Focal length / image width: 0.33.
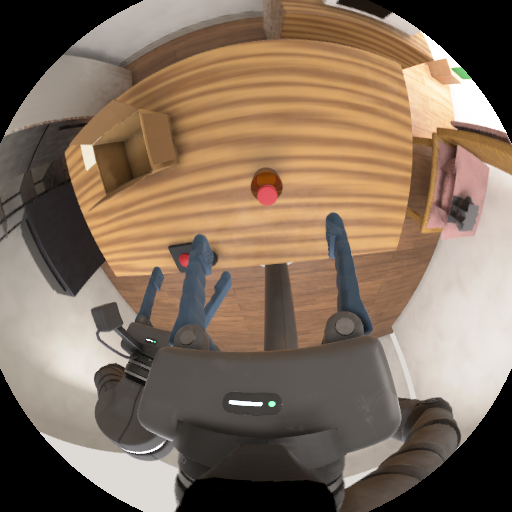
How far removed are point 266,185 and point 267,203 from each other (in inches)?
1.20

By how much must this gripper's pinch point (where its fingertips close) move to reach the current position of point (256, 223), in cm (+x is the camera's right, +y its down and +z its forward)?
(-0.9, -7.1, 30.3)

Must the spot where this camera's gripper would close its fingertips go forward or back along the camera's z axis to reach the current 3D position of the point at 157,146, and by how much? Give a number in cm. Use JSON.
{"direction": "forward", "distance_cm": 9.2}

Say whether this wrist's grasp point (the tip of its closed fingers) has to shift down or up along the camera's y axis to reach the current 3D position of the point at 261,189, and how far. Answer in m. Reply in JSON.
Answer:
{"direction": "up", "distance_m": 0.085}

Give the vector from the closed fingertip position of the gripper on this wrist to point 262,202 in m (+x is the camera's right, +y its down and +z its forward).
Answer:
(0.000, -0.067, 0.095)

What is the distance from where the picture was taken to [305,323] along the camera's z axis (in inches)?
83.65

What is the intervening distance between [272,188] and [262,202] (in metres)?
0.029

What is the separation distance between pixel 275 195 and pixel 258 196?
0.028 m

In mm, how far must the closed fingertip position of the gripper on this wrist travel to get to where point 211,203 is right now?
328

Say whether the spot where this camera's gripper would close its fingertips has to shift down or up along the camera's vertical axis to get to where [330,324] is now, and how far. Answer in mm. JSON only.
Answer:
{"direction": "down", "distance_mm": 53}

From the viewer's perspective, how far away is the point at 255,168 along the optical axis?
0.387 m

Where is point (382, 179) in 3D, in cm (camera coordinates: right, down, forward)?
(37.4, -22.6, 36.3)

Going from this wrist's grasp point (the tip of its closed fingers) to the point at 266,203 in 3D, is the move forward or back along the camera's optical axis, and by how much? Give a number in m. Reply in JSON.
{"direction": "forward", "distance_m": 0.095}

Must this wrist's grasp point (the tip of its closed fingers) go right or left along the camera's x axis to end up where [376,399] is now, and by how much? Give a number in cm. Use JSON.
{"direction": "right", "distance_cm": 2.6}

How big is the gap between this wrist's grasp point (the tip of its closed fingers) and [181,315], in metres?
0.116

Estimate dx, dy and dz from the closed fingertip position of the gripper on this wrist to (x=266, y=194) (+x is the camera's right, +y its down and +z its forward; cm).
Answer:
(0.6, -7.8, 8.6)

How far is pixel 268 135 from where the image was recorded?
0.335 metres

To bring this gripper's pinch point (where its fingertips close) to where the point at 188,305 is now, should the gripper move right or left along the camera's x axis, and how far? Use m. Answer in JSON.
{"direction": "left", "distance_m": 0.054}

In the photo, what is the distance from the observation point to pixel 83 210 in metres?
0.443

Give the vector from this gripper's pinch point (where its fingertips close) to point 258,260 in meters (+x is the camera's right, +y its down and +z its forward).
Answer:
(-0.003, 0.037, 0.379)
